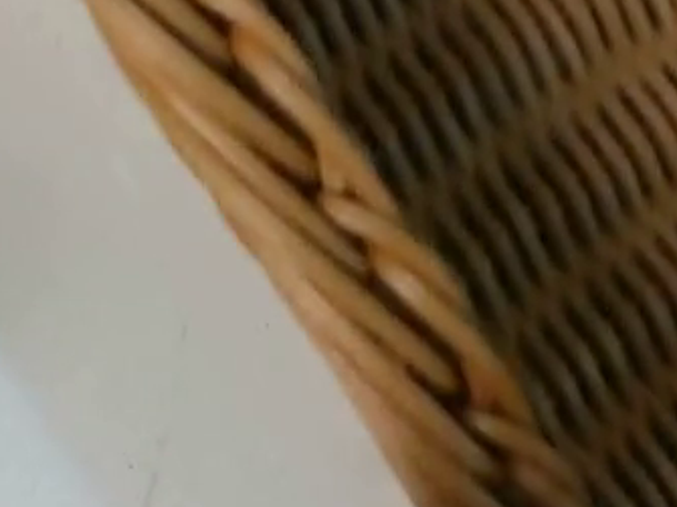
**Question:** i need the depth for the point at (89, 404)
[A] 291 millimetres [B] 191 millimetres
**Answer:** B

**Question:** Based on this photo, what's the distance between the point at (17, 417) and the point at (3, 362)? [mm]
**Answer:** 9 millimetres

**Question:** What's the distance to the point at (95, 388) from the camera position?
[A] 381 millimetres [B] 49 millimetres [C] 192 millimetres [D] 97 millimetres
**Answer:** C

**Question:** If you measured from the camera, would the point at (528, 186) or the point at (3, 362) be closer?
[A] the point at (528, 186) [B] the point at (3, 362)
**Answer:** B

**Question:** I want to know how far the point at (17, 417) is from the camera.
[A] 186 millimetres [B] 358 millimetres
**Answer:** A

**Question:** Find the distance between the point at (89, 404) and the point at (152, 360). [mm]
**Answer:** 12 millimetres

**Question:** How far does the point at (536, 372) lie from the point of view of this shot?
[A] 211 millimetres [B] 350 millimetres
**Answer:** A

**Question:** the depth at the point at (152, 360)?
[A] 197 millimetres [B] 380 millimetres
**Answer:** A

